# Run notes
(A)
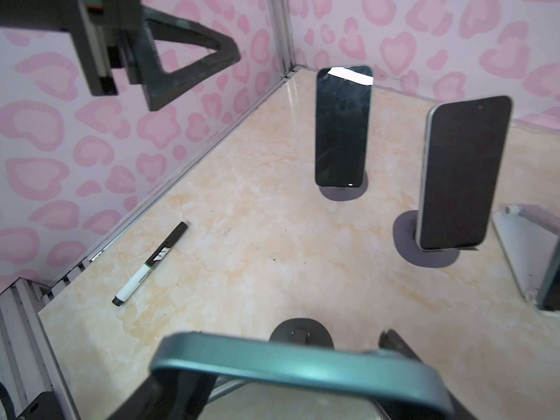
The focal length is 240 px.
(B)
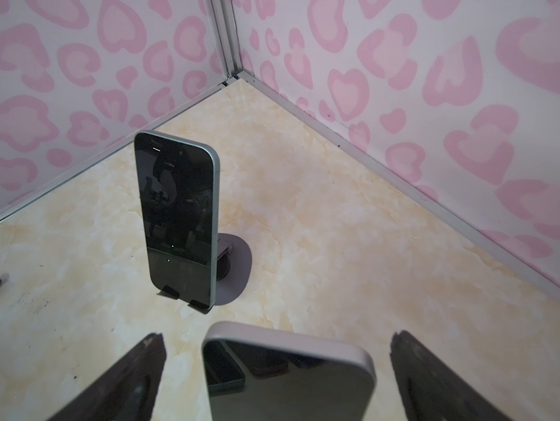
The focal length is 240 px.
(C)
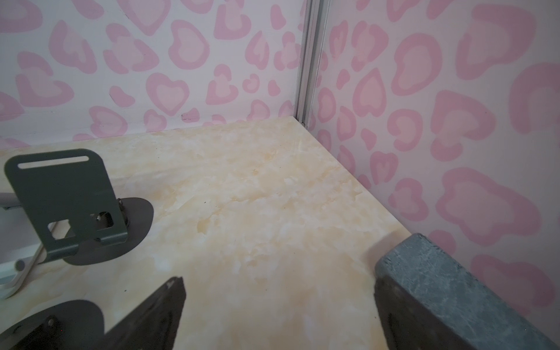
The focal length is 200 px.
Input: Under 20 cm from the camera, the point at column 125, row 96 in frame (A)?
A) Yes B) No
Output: B)
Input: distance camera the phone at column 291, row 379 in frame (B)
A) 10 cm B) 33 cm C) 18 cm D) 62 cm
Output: A)
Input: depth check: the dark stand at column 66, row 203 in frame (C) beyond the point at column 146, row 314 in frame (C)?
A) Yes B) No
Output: A)
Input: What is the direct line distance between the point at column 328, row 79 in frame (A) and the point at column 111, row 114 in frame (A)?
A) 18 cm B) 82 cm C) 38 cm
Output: C)
